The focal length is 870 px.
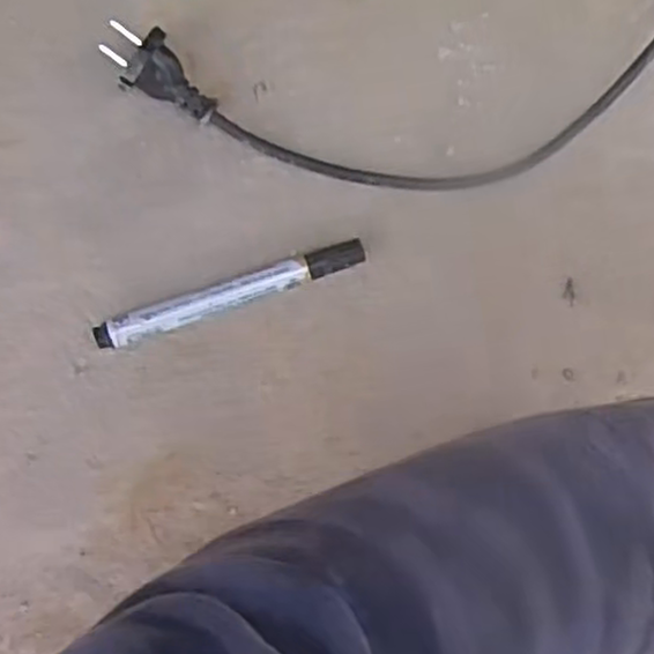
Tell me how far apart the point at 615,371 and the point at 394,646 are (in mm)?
315

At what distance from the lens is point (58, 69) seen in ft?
1.487

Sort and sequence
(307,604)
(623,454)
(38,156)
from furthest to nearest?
(38,156) → (623,454) → (307,604)

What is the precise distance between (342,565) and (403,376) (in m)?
0.269

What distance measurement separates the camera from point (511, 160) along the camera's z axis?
1.527 feet

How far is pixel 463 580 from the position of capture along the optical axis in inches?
7.91

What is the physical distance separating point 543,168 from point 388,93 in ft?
0.297

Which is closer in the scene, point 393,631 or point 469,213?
point 393,631

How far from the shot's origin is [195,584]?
0.205 m

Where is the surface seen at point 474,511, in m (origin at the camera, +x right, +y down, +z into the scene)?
(0.035, 0.045, 0.212)

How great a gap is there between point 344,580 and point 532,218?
311 millimetres

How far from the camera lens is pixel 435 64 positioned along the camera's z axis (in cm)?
47.1

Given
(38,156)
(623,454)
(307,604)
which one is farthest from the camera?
(38,156)

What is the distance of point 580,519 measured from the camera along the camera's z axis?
22.4cm

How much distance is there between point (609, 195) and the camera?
469mm

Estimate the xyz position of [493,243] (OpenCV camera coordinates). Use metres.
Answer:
(0.087, -0.043, 0.461)

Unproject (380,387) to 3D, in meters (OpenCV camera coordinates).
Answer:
(0.028, 0.032, 0.460)

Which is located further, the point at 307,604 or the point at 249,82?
the point at 249,82

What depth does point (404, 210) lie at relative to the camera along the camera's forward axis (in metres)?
0.465

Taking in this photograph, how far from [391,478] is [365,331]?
23.2 cm

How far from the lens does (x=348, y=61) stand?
1.545 feet

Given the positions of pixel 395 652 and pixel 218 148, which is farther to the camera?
pixel 218 148

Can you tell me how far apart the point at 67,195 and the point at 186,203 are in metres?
0.062
